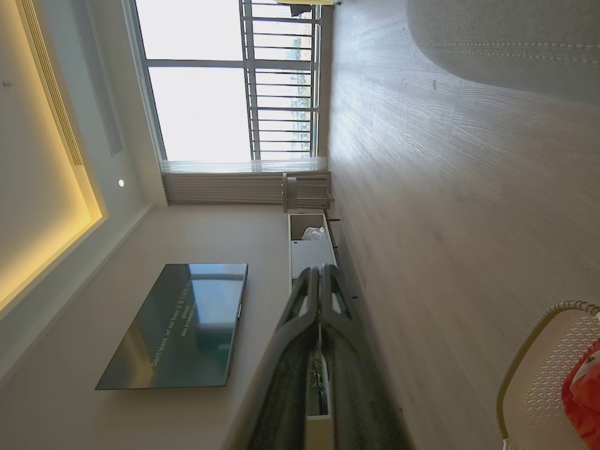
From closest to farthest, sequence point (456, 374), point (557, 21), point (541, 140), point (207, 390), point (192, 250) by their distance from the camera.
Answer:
point (557, 21), point (541, 140), point (456, 374), point (207, 390), point (192, 250)

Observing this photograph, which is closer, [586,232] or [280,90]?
[586,232]

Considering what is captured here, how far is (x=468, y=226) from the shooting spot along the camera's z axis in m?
0.812

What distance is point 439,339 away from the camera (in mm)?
995

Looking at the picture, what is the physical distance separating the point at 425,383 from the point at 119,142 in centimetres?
350.0

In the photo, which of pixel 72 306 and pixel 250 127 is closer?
pixel 72 306

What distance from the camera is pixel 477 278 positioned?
778 mm

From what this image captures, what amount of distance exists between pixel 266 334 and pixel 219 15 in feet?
9.789

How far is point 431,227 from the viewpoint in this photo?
1029mm

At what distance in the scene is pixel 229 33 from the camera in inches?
122.36

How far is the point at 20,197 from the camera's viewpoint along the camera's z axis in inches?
91.12

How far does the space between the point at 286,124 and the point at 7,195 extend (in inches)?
98.39

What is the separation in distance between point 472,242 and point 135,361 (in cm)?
194.9

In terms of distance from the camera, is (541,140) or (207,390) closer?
(541,140)

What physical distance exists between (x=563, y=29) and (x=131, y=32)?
12.222ft

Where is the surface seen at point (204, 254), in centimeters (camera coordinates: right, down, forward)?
(-87.4, 27.4, 289.6)

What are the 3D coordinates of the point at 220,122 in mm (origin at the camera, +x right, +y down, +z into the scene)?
(-895, -1159, 3548)

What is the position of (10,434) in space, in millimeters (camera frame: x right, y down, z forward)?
(-1522, 1101, 1619)

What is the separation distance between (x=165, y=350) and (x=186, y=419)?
450mm

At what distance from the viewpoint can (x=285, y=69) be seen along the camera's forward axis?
326.2cm

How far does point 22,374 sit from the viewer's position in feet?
6.382

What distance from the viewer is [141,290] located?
2.546 meters

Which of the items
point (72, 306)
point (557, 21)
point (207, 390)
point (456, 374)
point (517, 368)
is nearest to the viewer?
point (557, 21)
